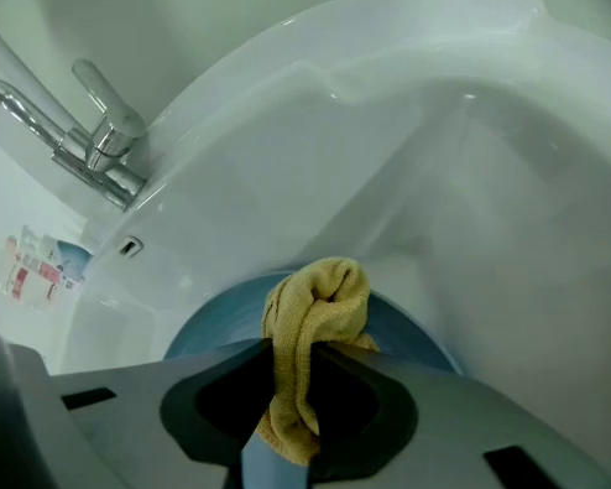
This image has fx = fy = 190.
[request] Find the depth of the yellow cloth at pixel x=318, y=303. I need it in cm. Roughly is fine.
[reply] 10 centimetres or so.
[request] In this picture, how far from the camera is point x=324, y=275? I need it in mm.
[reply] Roughly 100 millimetres from the viewpoint.
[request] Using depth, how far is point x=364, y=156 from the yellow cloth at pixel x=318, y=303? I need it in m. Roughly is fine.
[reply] Straight line: 0.08 metres.
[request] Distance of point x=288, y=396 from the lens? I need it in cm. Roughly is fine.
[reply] Depth: 9 centimetres.
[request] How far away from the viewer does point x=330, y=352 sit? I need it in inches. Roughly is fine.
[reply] The camera is 3 inches from point x=330, y=352.
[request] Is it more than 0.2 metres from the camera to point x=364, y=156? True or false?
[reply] False.
